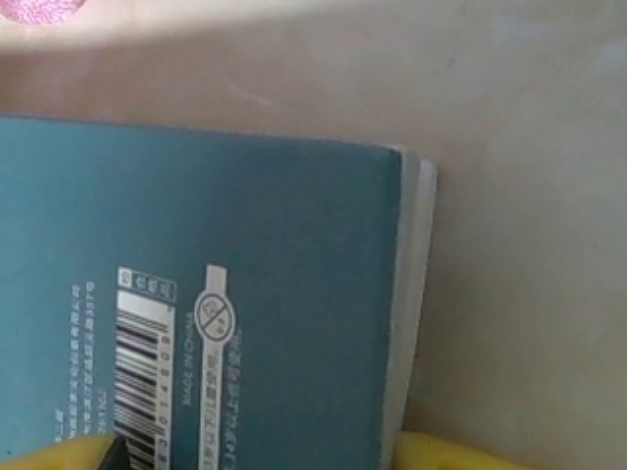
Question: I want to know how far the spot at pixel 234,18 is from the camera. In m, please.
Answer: roughly 0.103 metres

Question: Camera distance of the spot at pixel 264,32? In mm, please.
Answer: roughly 100 millimetres

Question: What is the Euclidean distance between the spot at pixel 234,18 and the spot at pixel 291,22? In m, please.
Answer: roughly 0.010 metres

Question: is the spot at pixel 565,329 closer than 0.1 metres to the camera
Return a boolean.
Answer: true

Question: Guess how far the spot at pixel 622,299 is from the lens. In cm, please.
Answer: roughly 7.9 centimetres

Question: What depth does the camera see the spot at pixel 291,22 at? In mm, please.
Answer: roughly 97 millimetres

